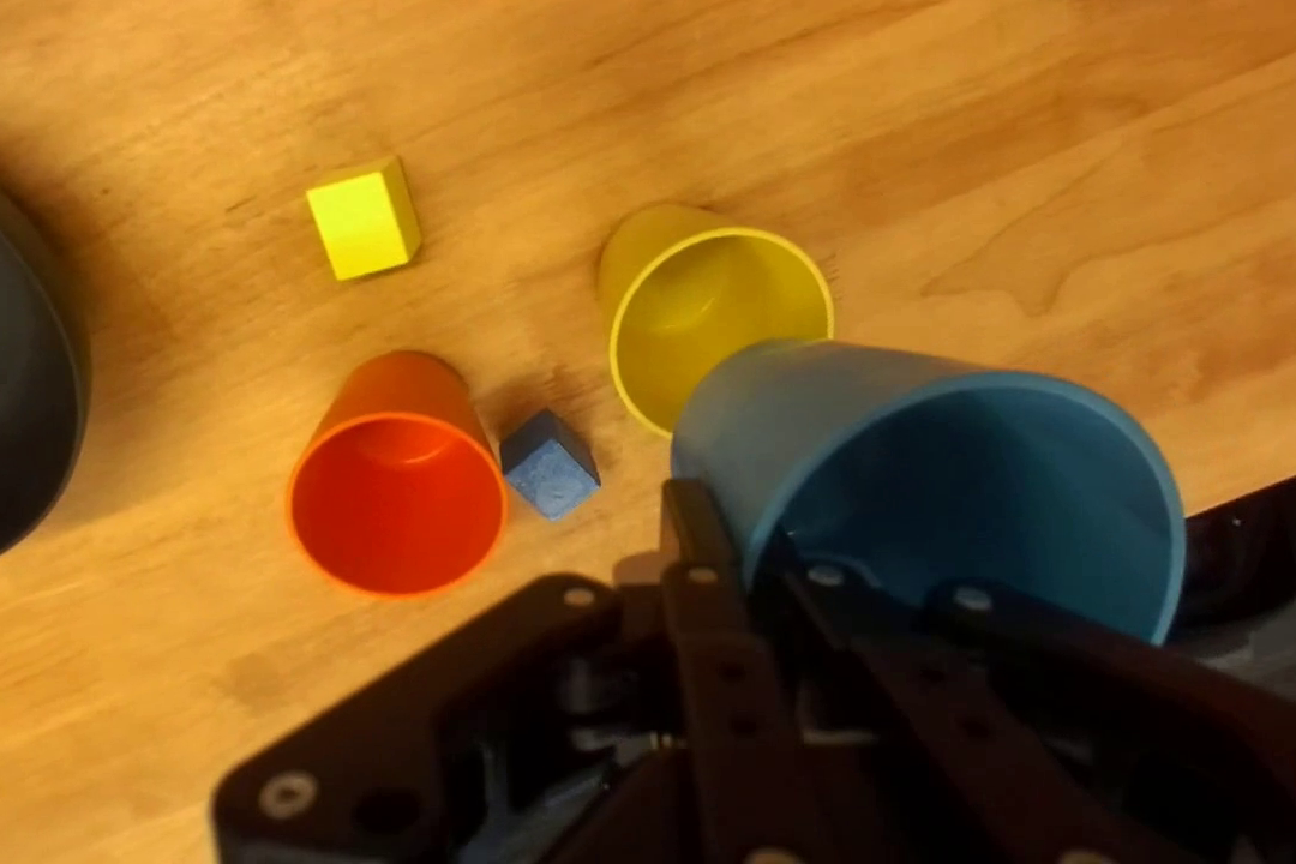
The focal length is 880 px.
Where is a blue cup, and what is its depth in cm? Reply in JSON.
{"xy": [936, 469], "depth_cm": 20.1}
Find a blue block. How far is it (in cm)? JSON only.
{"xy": [547, 460], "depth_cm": 37.0}
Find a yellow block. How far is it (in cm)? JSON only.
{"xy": [360, 202], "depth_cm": 31.4}
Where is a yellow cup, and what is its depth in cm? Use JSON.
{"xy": [713, 289], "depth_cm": 36.2}
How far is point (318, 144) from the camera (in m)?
0.330
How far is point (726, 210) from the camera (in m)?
0.360
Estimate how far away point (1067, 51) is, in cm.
34.7
